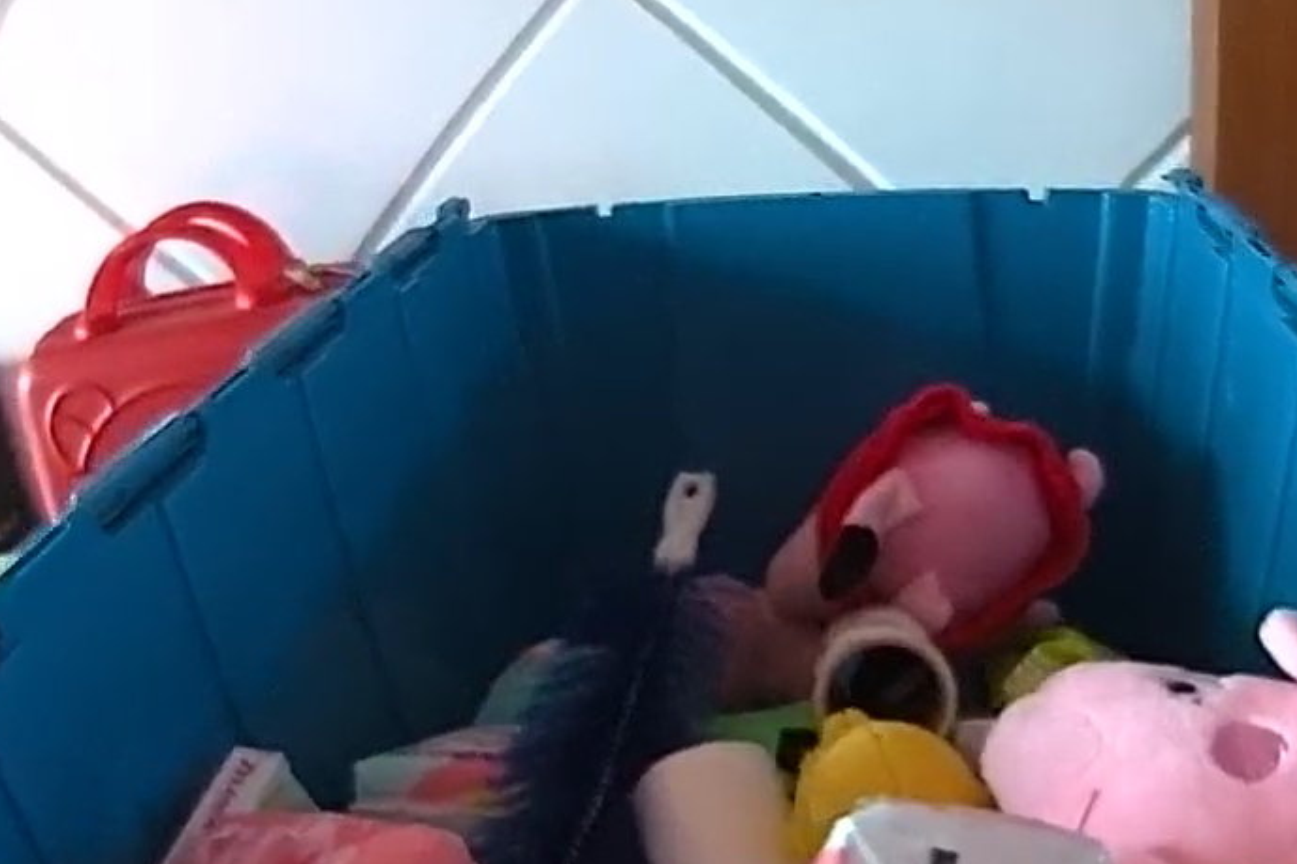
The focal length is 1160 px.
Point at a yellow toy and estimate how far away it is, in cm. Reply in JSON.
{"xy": [859, 761], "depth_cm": 28.5}
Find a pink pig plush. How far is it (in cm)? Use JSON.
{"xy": [1235, 787], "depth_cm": 22.8}
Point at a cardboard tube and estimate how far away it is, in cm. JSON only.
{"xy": [712, 812], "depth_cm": 30.8}
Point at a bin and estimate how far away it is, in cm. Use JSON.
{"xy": [324, 558], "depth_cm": 40.5}
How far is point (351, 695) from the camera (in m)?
0.414
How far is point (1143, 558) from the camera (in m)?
0.564
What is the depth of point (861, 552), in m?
0.426
